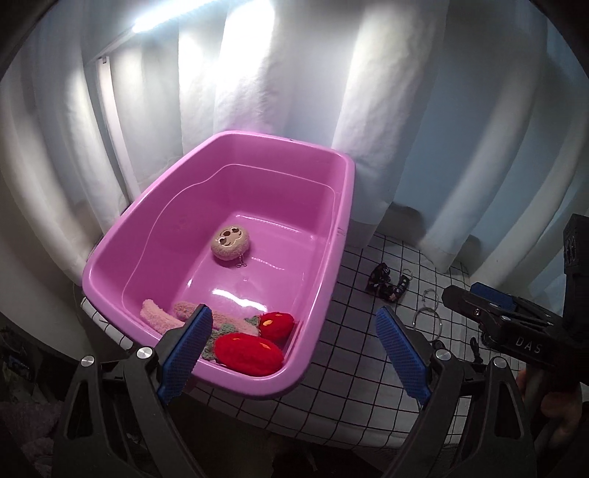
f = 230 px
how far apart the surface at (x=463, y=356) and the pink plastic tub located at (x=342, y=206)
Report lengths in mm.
393 mm
